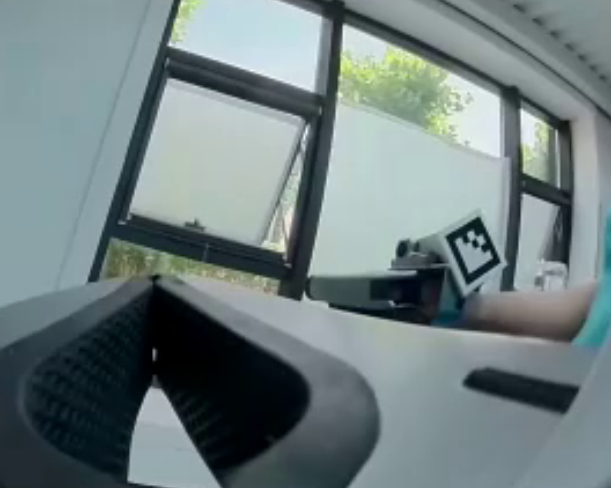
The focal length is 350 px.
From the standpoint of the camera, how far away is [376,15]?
2031mm

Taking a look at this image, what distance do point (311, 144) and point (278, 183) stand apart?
0.278 meters

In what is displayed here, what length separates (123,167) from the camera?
1.412 m

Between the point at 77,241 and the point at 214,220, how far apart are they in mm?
805

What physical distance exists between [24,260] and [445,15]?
8.597 feet

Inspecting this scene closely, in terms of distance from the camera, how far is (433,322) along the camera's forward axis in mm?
370

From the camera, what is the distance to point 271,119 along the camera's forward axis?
1.876 m

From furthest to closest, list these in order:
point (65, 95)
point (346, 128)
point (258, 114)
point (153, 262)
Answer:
1. point (346, 128)
2. point (258, 114)
3. point (153, 262)
4. point (65, 95)

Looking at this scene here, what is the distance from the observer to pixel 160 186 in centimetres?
163.8

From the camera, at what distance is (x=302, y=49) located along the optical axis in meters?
1.893

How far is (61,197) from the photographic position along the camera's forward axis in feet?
3.442

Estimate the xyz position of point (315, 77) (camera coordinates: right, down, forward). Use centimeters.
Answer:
(10.9, -92.8, 193.6)

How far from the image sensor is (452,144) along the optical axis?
2567 millimetres

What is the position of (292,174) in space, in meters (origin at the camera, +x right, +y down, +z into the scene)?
(-0.060, -0.375, 1.987)

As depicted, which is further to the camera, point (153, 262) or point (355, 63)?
point (355, 63)

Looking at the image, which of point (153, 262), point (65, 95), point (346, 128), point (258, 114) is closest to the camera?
point (65, 95)

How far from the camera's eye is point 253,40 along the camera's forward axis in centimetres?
173.0

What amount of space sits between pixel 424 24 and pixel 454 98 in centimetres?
64.1

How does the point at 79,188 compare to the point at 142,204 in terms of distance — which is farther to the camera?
the point at 142,204

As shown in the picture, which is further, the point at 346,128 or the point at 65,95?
the point at 346,128

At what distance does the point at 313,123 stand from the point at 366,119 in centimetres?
43.7

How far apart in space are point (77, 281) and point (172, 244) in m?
0.502

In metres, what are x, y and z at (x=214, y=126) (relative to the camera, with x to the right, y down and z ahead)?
(-0.448, -0.598, 1.718)
